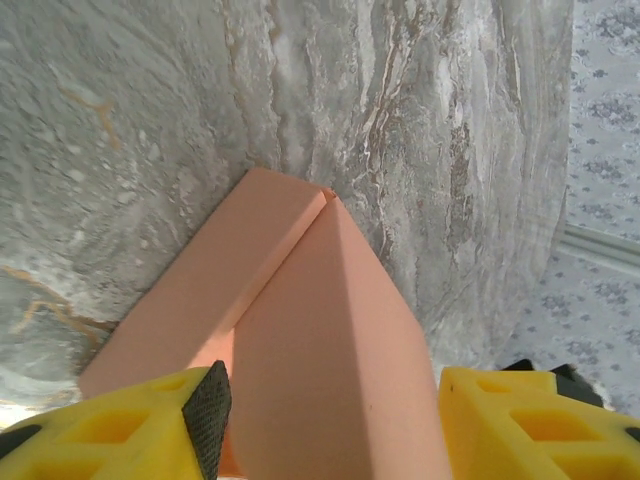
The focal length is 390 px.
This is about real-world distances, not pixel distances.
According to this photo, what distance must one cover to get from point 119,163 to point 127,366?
6.6cm

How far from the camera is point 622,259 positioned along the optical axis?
67.0 centimetres

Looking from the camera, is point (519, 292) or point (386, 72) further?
point (519, 292)

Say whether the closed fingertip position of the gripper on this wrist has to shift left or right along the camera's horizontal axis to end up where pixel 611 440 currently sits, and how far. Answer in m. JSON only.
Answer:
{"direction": "right", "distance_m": 0.041}

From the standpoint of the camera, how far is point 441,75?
9.23 inches

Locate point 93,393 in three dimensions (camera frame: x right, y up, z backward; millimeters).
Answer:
(-77, -51, -129)

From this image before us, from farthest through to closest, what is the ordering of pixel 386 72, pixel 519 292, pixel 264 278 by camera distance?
1. pixel 519 292
2. pixel 386 72
3. pixel 264 278

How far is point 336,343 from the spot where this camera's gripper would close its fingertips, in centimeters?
3.1

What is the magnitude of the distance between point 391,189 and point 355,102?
2.56 inches

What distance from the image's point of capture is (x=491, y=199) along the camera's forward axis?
365 mm

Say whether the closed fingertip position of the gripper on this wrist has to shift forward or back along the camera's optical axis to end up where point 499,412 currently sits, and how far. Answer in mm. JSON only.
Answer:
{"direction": "back", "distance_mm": 26}

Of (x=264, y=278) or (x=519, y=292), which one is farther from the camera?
(x=519, y=292)

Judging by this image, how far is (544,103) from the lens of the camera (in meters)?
0.382

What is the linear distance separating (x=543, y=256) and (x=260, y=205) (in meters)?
0.592

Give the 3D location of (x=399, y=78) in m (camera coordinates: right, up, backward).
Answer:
(0.040, 0.086, -0.207)

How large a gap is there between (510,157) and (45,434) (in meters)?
0.389

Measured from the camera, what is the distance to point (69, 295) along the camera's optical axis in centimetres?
12.5

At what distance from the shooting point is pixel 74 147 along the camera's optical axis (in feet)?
0.367

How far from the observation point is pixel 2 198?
0.340 feet

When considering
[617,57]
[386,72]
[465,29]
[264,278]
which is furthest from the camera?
[617,57]

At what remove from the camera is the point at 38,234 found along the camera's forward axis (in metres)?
0.113

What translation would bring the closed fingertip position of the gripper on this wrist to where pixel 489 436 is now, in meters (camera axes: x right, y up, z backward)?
(0.026, 0.003, 0.028)

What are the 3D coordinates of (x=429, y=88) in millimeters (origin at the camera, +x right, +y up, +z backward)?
(62, 90, -230)

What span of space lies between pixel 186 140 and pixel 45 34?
47mm

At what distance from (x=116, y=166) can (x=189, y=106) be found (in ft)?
0.102

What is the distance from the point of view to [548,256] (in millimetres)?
642

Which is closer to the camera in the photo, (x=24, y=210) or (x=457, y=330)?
(x=24, y=210)
